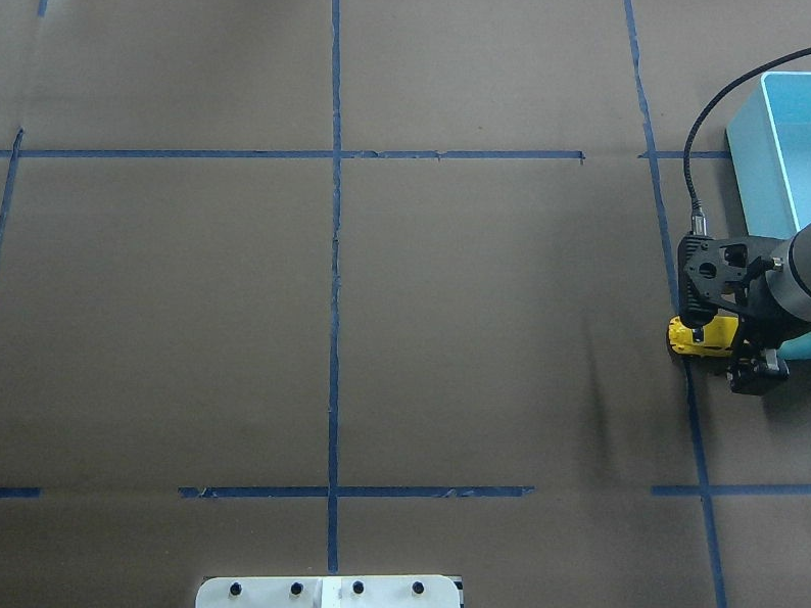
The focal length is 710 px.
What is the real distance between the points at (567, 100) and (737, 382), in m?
0.41
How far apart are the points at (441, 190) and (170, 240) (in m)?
0.34
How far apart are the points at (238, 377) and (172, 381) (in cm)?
7.4
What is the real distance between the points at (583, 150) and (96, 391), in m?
0.65
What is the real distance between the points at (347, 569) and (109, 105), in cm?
62.6
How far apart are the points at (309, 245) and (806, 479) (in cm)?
59.9
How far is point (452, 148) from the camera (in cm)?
89.9
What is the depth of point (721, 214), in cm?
87.0
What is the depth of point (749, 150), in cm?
84.9
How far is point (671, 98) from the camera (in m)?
0.93
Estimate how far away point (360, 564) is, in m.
0.73
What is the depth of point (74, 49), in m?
0.95
